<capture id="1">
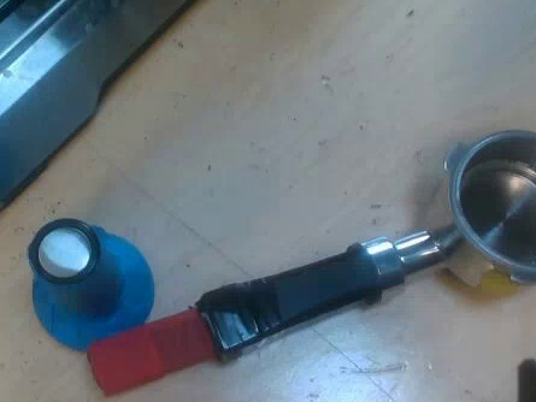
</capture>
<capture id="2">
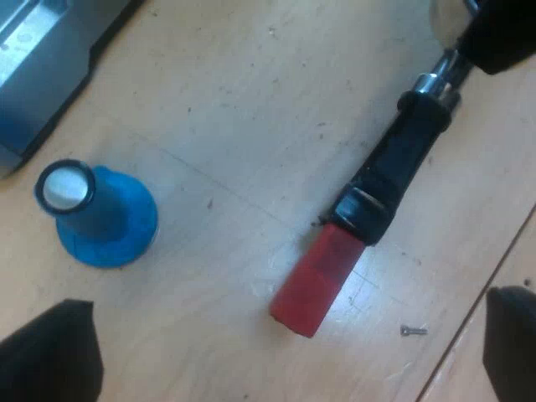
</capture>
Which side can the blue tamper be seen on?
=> Left.
